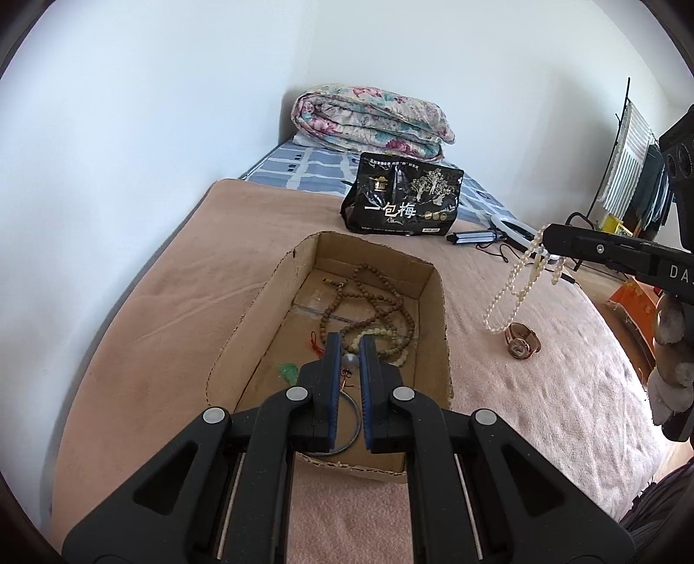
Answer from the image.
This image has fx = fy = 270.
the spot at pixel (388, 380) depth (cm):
8.8
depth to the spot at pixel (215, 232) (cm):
39.8
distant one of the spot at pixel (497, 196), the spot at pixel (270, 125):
spot at pixel (497, 196)
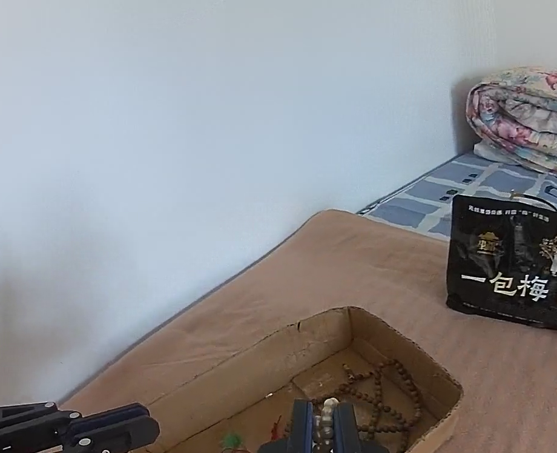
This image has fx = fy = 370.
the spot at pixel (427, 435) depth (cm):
21.7
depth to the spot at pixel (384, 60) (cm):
74.6
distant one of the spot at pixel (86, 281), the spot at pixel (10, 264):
spot at pixel (86, 281)
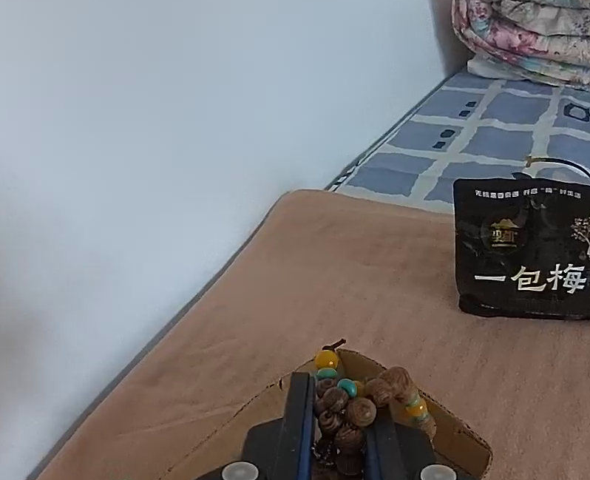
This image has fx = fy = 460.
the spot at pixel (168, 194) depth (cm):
51.5
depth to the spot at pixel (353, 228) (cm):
59.0
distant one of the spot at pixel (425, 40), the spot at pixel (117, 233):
spot at pixel (425, 40)
